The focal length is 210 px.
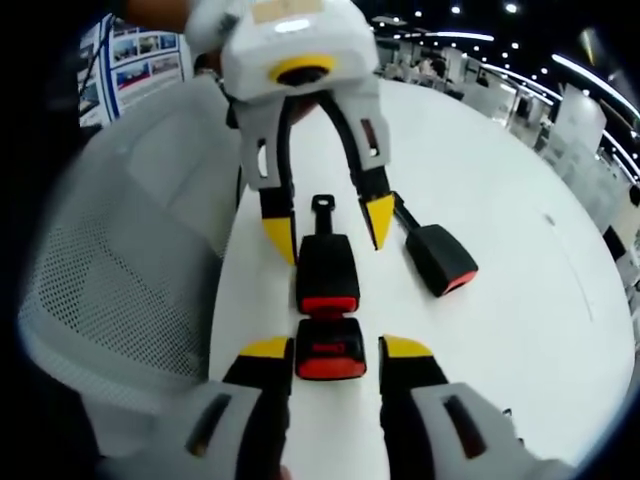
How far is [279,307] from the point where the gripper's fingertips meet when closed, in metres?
0.074

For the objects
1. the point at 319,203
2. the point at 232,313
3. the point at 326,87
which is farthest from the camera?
the point at 319,203

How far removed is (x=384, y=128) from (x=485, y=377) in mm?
233

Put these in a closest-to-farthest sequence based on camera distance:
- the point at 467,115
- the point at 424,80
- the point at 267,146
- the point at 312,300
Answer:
the point at 267,146 < the point at 312,300 < the point at 467,115 < the point at 424,80

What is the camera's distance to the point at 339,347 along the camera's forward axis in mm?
133

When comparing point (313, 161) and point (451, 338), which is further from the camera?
point (313, 161)

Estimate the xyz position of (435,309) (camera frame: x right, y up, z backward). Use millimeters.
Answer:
(104, -63, -178)

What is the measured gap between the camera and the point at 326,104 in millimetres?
118

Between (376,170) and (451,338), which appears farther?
(451,338)

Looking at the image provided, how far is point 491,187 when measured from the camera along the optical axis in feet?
1.042

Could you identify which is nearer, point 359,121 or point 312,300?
point 359,121

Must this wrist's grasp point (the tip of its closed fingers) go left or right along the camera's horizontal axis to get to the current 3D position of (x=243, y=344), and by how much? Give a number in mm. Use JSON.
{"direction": "left", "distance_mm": 77}

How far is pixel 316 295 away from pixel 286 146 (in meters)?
0.109

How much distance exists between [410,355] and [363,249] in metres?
0.149

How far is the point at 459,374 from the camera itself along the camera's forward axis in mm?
135

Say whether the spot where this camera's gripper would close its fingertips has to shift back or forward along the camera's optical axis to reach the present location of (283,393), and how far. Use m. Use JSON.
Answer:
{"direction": "back", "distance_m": 0.062}

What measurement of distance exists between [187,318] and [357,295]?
6.53 inches

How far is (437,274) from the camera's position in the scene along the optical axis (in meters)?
0.175

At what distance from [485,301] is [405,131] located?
0.447 metres

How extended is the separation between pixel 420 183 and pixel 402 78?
5030mm

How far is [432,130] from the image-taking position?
0.484m

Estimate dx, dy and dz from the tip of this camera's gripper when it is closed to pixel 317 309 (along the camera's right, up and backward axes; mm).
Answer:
(-12, 10, -37)

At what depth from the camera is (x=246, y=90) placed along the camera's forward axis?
0.249 feet

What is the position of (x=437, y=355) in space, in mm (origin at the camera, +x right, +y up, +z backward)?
(98, -98, -150)

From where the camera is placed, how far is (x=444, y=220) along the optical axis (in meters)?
0.253

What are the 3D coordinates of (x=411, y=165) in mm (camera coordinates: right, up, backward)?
(152, 142, -340)

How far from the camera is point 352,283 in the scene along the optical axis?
16.3 cm
